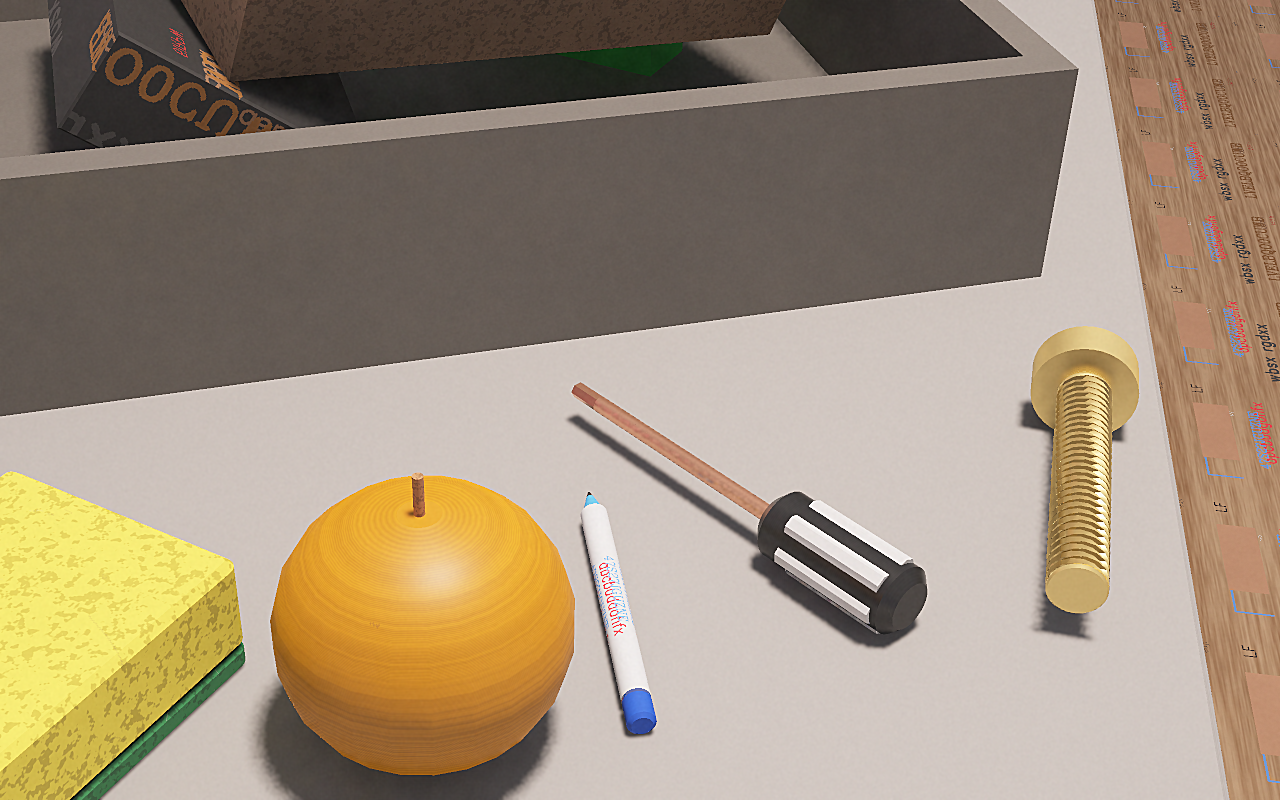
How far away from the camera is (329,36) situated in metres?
0.56

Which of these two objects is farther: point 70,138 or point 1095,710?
point 70,138

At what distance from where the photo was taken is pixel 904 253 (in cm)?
58.0

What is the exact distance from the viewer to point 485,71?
717mm

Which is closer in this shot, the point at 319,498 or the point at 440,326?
the point at 319,498

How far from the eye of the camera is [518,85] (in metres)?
0.71

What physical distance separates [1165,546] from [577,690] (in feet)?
0.55

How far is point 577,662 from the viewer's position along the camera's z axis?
0.44 m

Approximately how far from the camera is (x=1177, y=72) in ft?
9.01

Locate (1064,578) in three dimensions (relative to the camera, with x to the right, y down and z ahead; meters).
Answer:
(0.105, 0.044, 0.444)

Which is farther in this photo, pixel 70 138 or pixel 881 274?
pixel 70 138

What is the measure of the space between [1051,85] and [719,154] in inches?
4.30

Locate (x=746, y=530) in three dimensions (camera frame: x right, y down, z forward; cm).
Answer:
(2.9, 3.5, 48.5)

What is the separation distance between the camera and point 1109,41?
2837 mm

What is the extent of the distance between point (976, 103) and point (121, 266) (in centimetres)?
26.0

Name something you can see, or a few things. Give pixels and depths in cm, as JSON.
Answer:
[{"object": "screwdriver", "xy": [804, 537], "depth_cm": 45.4}, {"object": "pen", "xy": [617, 619], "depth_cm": 44.3}]

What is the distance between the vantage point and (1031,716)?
1.409 feet

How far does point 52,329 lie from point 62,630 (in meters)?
0.14
